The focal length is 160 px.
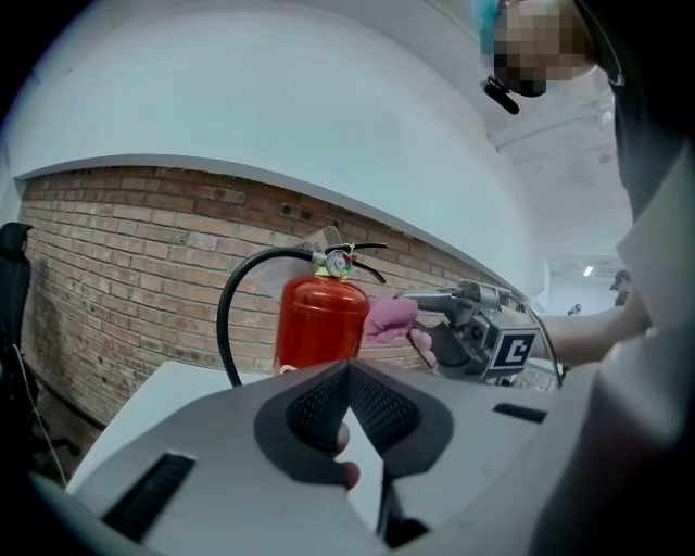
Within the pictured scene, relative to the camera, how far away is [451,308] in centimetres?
19.9

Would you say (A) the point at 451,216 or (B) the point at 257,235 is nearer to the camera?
(B) the point at 257,235

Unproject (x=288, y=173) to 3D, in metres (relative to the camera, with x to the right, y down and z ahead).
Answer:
(-0.166, -0.309, 0.415)

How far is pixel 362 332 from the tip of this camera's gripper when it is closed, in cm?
10.8

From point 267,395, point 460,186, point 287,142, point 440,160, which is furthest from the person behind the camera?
point 460,186

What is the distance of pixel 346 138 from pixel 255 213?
41.7 centimetres

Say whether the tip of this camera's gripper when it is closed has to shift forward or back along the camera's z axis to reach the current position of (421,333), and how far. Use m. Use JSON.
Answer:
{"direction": "forward", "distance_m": 0.093}

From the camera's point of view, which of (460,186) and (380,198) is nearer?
(380,198)

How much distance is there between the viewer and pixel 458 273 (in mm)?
978

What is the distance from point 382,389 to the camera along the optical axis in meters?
0.08

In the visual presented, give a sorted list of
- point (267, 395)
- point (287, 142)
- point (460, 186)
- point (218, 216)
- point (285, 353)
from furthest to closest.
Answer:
point (460, 186) → point (218, 216) → point (287, 142) → point (285, 353) → point (267, 395)

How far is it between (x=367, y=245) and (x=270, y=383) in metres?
0.23

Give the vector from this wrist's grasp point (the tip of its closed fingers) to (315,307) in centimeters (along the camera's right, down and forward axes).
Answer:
(-4.4, -1.9, 8.2)

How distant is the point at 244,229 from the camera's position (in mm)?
503

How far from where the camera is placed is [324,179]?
1.500 ft

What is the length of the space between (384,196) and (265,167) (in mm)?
402

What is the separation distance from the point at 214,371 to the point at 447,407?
721mm

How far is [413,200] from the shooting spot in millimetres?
597

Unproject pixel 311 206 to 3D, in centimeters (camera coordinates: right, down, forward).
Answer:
(-12.9, -27.5, 58.6)

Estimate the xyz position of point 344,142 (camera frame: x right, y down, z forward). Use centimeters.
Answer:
(-0.1, -47.2, 47.1)

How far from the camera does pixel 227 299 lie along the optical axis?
0.17 metres

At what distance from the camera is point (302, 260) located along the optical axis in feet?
0.80

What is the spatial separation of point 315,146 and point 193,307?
2.227 feet

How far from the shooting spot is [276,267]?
0.768 feet

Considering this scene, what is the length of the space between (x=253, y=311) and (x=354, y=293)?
1.549ft

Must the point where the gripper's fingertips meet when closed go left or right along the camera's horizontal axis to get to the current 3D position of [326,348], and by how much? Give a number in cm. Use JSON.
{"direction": "left", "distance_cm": 3.1}
